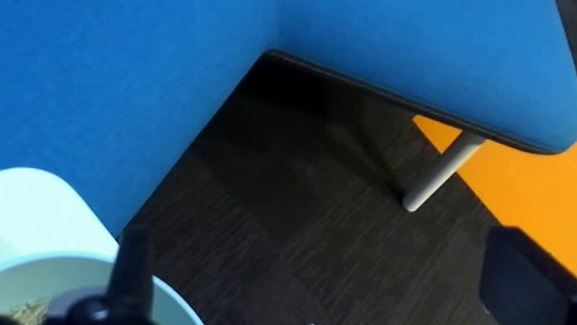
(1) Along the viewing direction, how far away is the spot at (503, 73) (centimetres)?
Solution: It's roughly 110.3 centimetres from the lens.
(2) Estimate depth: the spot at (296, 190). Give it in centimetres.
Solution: Depth: 131.4 centimetres.
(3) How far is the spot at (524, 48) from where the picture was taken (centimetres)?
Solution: Its depth is about 116.5 centimetres.
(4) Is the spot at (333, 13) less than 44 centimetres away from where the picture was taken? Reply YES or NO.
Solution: NO
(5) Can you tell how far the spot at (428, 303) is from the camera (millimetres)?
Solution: Looks like 1397 millimetres.
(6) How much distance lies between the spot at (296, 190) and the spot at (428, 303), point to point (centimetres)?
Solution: Best guess: 39.1 centimetres.
